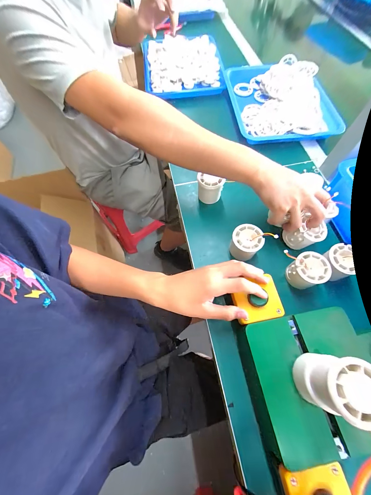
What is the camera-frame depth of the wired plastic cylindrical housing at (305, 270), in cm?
36.2
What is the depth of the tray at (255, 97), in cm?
58.3
